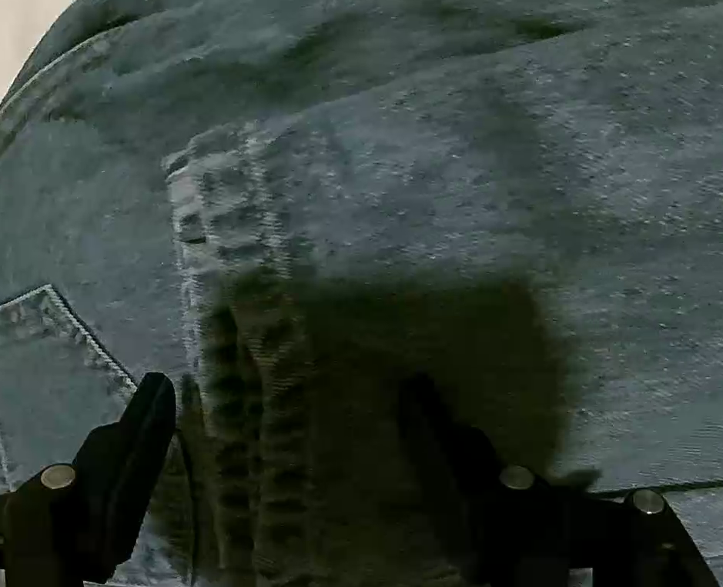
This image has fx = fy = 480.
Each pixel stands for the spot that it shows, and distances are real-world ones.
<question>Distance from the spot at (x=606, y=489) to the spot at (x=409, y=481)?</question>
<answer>approximately 5.1 cm</answer>
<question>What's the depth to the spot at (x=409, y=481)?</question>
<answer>approximately 11.4 cm</answer>
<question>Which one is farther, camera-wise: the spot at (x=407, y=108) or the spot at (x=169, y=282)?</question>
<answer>the spot at (x=169, y=282)</answer>
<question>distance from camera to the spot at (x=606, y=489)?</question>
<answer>approximately 10.0 cm</answer>
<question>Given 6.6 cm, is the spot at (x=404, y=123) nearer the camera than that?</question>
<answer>no</answer>
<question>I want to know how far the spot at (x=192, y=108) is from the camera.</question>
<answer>approximately 10.2 cm</answer>
